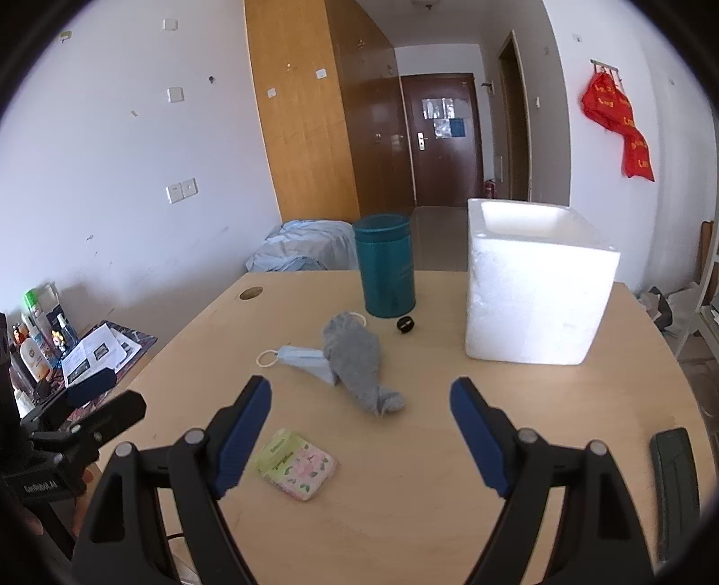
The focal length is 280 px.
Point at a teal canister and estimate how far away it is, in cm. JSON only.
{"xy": [387, 266], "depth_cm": 38.3}
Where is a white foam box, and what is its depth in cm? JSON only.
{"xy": [535, 284], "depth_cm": 23.6}
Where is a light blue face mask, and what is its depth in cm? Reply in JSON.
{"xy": [306, 360], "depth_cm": 32.2}
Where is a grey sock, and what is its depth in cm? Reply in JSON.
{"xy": [360, 367], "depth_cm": 29.7}
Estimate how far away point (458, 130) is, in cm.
301.0
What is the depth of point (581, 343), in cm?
24.7
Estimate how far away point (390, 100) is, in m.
2.320
